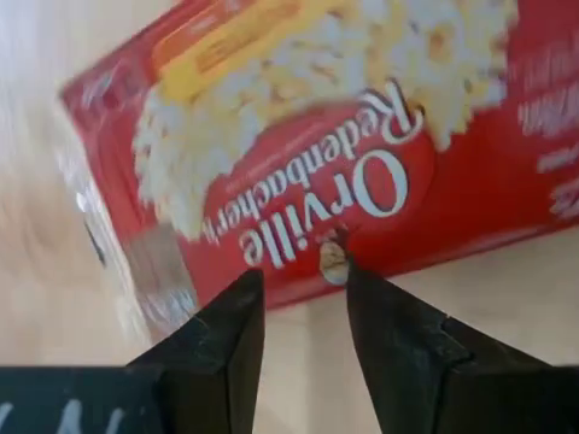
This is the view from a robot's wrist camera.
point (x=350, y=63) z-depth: 107 mm
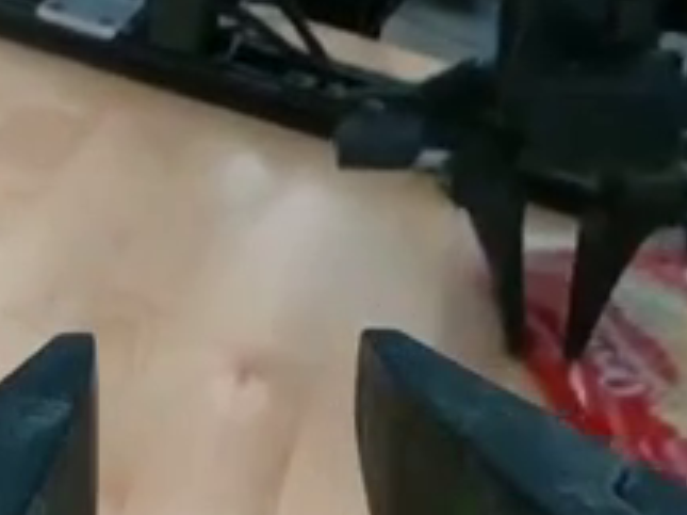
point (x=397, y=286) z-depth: 492 mm
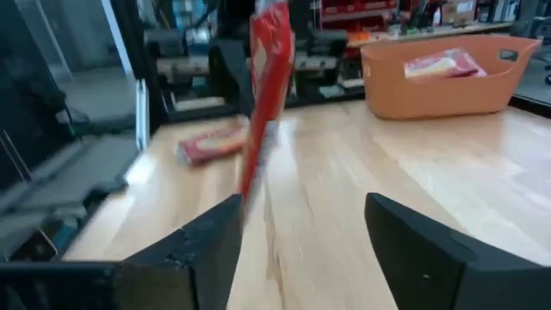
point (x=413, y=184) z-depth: 344 mm
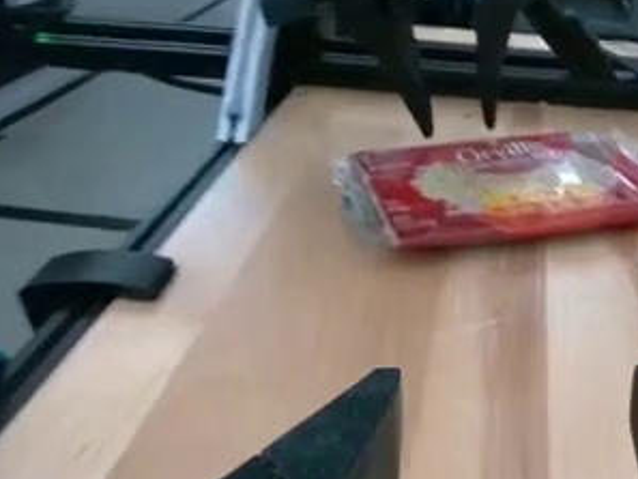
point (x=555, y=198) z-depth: 334 mm
